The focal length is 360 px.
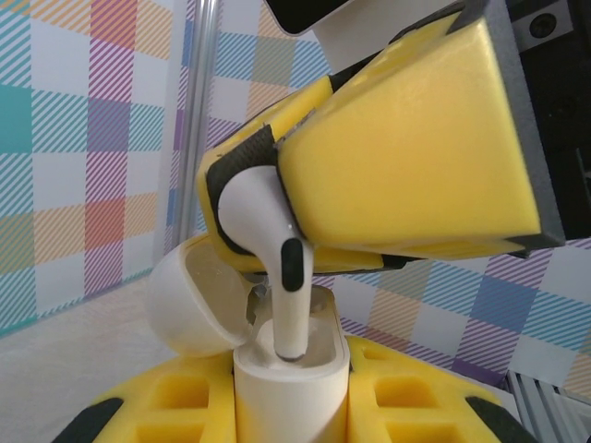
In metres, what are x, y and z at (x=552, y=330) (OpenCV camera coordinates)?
(0.455, 0.188, 0.622)

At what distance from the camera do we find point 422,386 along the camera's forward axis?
2.55 inches

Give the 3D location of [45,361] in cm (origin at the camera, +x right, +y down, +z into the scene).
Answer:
(-32.7, 18.5, 47.9)

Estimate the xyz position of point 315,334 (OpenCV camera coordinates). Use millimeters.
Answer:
(5, 22, 72)

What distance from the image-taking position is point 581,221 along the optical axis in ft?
0.303

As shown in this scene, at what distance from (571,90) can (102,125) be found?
0.663 m

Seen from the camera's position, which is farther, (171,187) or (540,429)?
(171,187)

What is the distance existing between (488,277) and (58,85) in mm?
767

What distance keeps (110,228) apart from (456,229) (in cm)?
73.2

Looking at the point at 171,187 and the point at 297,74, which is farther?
the point at 171,187

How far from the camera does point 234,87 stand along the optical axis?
771 mm

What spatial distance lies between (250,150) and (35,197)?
0.600 metres

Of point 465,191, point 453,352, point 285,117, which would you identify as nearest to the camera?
point 465,191

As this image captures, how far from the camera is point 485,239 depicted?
2.06 inches

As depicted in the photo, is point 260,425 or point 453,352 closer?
point 260,425

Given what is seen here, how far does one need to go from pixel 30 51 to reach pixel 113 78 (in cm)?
13.7

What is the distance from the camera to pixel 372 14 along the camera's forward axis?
0.394 feet

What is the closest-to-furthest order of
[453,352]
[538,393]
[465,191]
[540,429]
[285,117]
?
[465,191]
[285,117]
[540,429]
[538,393]
[453,352]

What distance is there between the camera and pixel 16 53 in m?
0.464

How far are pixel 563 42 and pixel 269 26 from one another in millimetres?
724

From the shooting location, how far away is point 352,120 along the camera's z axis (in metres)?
0.048

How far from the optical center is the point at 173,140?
78.5 centimetres

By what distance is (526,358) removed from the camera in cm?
64.4
